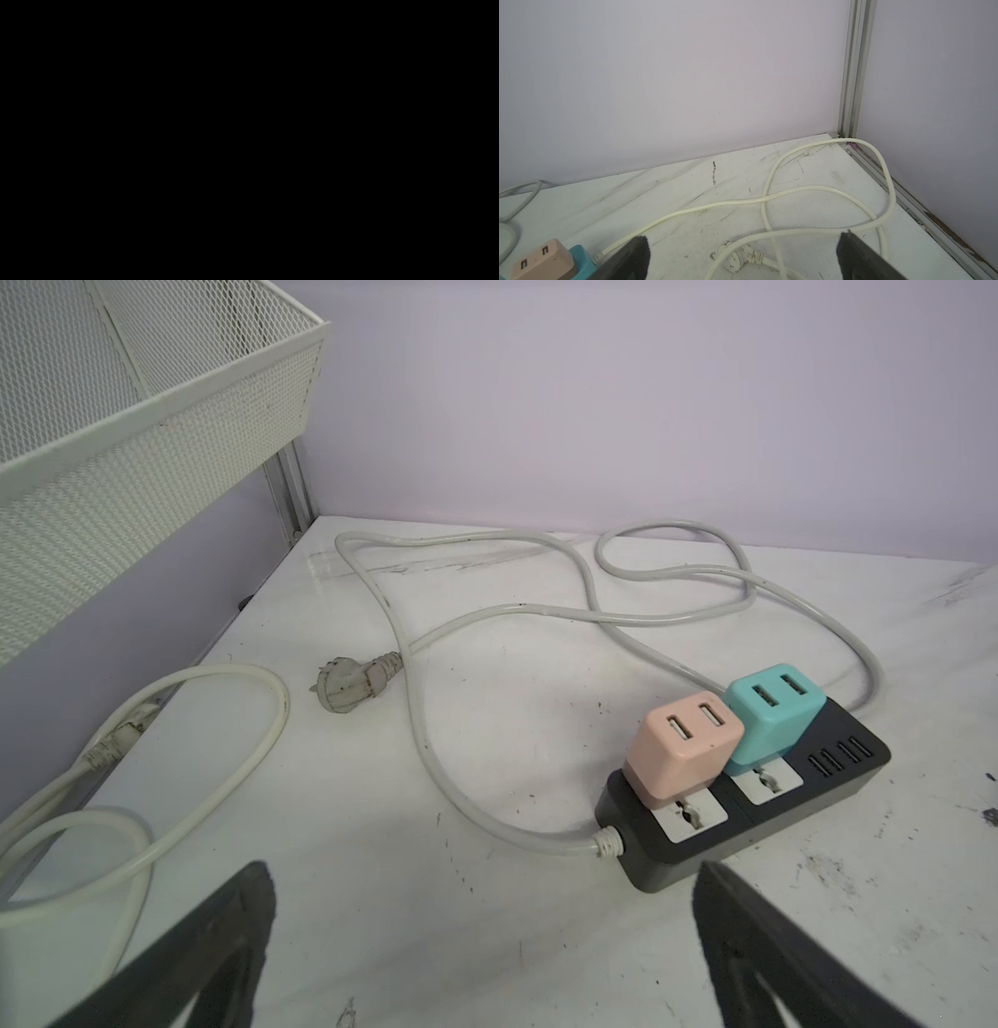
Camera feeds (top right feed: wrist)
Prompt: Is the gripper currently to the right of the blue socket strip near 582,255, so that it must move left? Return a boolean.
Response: true

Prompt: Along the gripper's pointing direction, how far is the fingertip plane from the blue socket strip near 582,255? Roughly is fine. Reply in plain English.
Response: For the fingertips to be even with the blue socket strip near 582,255, the arm must advance 11 centimeters.

